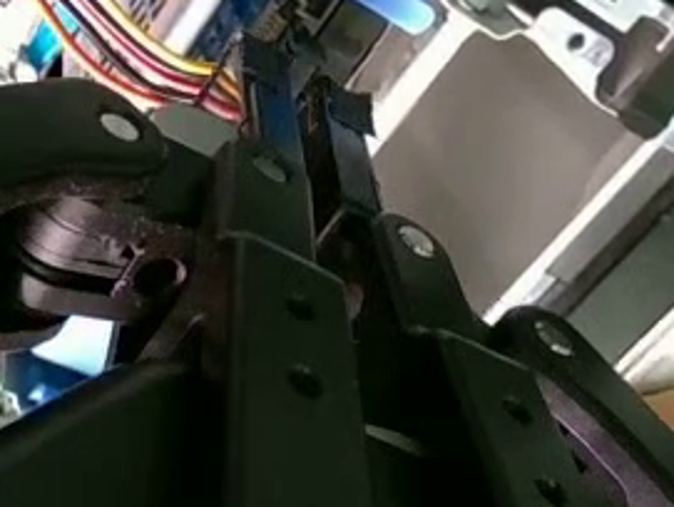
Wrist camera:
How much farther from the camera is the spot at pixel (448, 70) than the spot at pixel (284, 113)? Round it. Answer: By about 15cm.
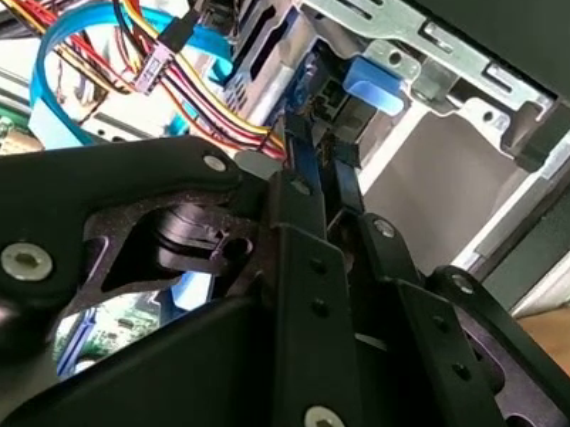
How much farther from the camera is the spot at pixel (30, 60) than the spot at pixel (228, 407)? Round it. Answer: By about 21cm.
